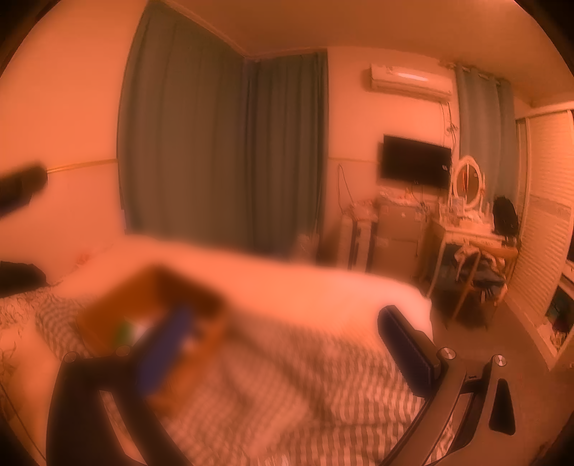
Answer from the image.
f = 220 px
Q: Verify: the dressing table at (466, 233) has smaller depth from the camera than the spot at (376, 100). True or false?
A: True.
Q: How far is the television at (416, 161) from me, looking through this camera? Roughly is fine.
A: ~70 inches.
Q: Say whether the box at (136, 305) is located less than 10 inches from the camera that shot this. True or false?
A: False.
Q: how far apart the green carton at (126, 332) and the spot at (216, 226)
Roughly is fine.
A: ~72 inches.
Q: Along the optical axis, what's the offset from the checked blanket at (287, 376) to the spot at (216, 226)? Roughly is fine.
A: ~64 inches.
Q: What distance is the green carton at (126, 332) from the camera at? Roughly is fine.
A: ~12 inches.
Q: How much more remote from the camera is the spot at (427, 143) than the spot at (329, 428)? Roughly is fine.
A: ~55 inches.
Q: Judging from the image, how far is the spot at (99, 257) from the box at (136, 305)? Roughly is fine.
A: ~21 inches.
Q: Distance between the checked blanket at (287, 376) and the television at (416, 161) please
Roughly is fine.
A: ~83 inches.
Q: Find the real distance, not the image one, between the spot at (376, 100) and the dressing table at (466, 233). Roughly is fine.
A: ~60 inches.
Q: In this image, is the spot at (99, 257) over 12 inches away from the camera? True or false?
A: True.
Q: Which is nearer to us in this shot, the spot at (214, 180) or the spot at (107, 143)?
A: The spot at (107, 143).
